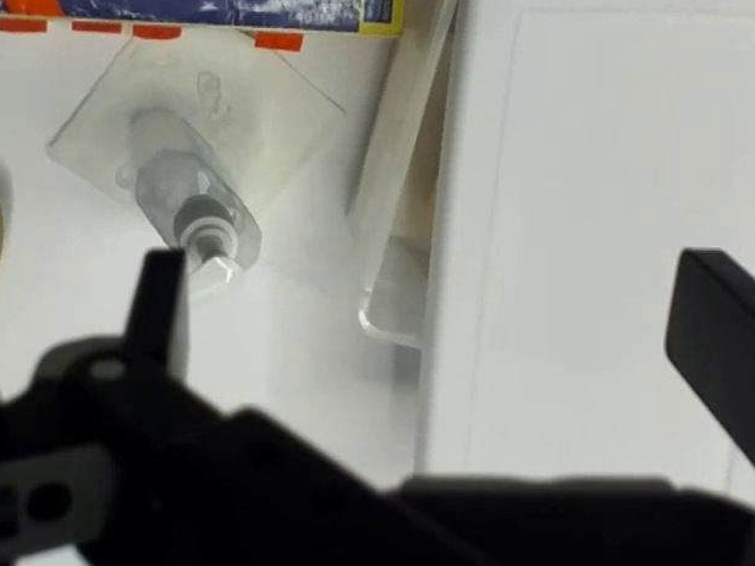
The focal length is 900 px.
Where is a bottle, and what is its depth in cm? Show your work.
Pixel: (187, 199)
Edge pixels: (148, 219), (220, 174)
Size in the image = √((220 - 148)² + (219 - 174)²) = 85 px
Physical size ≈ 4.2 cm
Distance = focal length × physical size / size in the image = 900 × 4.2 / 85 = 44.5 cm
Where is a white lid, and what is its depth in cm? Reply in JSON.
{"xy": [649, 75], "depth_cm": 42.4}
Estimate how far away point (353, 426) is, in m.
0.603
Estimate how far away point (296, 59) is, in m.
0.521
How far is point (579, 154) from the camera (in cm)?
42.9
